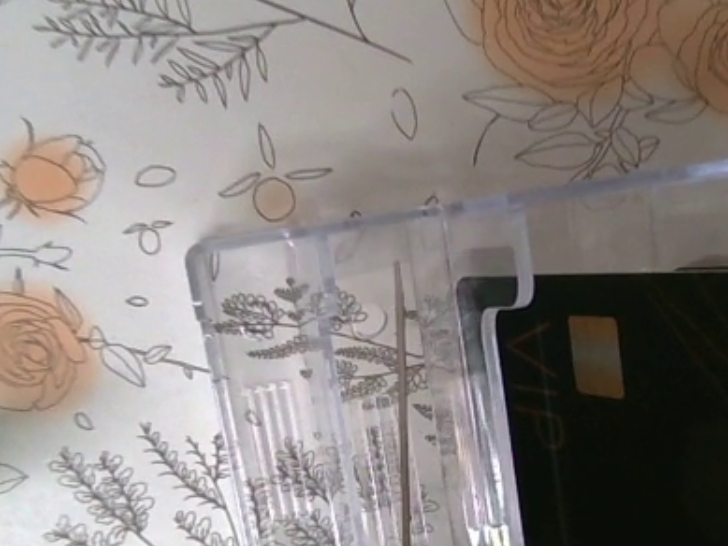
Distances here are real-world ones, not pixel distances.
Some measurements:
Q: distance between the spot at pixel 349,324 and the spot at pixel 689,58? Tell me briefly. approx 3.8 in
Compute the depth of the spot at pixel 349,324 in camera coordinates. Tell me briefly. It's 6.4 in away.
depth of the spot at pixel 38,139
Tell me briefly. Looks like 6.3 in.
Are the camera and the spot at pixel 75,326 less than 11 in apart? yes
